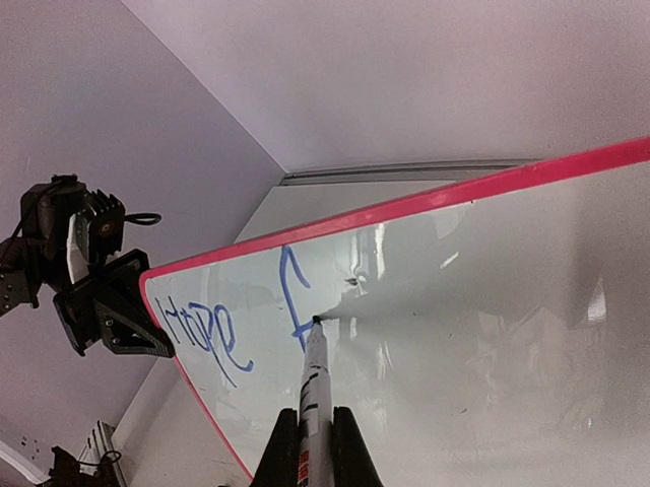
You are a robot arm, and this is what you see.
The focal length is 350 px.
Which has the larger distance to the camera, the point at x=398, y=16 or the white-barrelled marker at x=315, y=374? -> The point at x=398, y=16
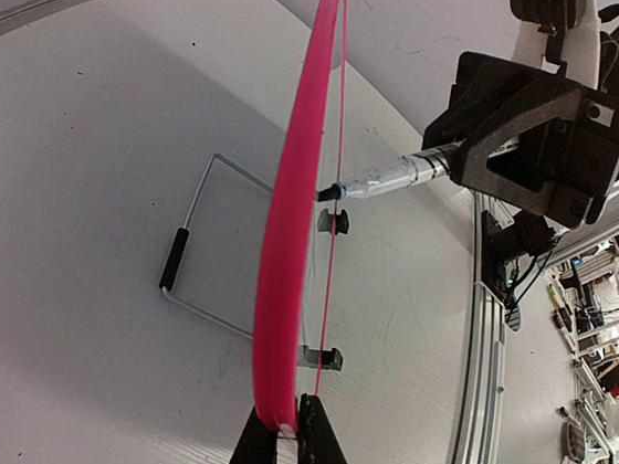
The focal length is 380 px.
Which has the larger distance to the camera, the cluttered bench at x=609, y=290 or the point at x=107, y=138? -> The cluttered bench at x=609, y=290
